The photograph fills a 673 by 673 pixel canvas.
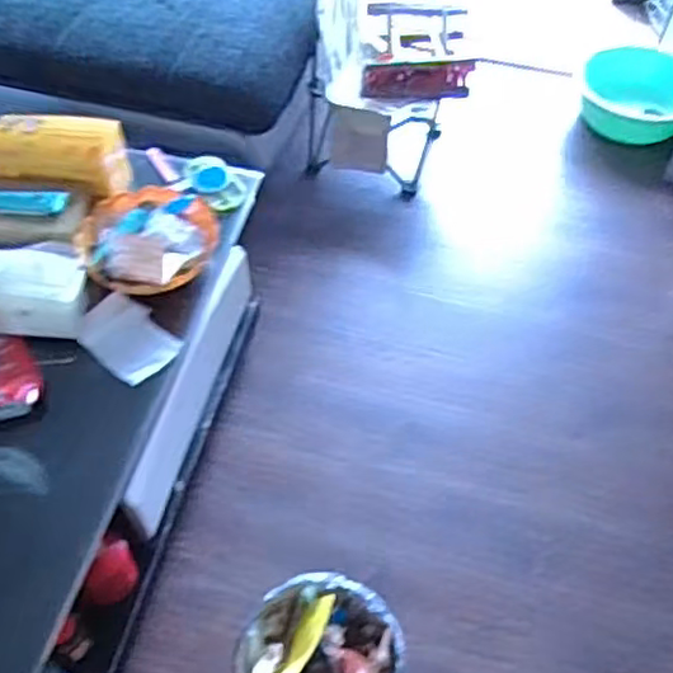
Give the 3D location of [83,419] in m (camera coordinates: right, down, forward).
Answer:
(-0.372, 0.123, 1.099)

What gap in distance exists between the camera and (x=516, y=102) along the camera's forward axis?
2.209 m

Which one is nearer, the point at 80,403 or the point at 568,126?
the point at 80,403

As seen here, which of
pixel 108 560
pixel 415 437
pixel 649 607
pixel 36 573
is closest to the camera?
pixel 36 573

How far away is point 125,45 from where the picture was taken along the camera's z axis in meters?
1.712

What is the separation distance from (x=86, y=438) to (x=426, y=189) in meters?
1.526

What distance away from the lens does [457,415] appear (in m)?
1.583

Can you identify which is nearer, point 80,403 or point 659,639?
point 80,403

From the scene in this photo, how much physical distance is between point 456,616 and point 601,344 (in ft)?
2.381

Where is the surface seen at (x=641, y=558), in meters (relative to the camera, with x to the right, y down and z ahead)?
(0.550, 0.400, 1.357)

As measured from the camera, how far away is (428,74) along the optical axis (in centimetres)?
194.1

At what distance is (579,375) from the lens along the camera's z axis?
1.648 meters

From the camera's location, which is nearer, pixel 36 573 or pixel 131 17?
pixel 36 573

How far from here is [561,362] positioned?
166.7 cm

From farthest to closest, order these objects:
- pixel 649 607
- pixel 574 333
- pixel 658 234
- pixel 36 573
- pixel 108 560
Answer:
pixel 658 234
pixel 574 333
pixel 649 607
pixel 108 560
pixel 36 573

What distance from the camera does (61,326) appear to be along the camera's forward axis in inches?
45.03

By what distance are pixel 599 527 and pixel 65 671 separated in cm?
96.4

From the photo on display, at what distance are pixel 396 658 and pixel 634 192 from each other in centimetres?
159.7

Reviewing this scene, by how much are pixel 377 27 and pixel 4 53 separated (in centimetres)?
91.4

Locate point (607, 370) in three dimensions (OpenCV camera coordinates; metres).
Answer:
(0.584, 0.075, 1.653)

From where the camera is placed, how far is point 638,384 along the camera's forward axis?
5.346 ft

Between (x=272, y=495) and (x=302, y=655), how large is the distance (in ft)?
1.553

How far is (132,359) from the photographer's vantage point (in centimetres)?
114.6
